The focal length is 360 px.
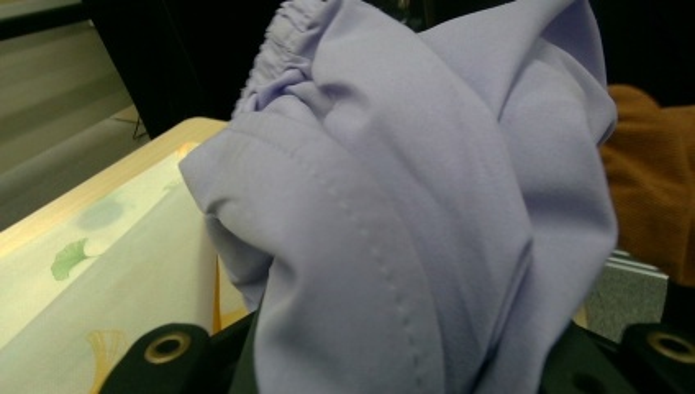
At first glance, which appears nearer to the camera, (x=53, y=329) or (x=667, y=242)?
(x=667, y=242)

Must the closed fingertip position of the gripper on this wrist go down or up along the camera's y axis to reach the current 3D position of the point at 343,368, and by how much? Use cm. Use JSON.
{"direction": "down", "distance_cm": 2.1}

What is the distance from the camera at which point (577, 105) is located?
71 mm

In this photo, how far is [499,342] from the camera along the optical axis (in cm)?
6.2

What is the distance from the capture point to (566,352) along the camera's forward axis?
60 millimetres

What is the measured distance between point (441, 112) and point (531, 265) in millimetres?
32

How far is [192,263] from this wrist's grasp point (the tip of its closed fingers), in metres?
0.296

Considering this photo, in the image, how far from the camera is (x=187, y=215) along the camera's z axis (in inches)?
16.03

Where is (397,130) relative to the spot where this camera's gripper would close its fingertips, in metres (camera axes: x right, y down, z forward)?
(-0.001, -0.019, -0.048)

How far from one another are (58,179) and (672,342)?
176.1 centimetres

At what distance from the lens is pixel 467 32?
0.264 feet

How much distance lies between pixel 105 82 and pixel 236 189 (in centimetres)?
168.1

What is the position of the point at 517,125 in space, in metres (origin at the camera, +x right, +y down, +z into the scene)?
(0.034, -0.014, 0.070)

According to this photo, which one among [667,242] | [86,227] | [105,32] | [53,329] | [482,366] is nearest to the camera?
[482,366]

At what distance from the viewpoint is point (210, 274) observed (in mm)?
341

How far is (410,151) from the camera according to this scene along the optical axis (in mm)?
64

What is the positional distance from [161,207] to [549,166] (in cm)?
43.7

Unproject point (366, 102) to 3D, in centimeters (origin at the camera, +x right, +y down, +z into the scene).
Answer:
(0.4, -1.8, 6.9)

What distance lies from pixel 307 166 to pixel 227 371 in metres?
0.045

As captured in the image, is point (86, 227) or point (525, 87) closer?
point (525, 87)

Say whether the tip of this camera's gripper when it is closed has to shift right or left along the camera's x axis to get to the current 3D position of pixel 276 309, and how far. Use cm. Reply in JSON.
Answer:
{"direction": "left", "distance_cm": 2.3}

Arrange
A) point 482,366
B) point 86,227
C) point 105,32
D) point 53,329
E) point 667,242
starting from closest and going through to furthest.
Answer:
point 482,366 → point 667,242 → point 53,329 → point 86,227 → point 105,32

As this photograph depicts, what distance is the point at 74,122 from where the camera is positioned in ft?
4.413

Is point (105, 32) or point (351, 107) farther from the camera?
point (105, 32)

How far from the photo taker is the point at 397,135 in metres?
0.065

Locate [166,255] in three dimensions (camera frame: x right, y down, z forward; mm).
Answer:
(-184, 60, 362)

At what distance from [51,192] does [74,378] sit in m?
1.443
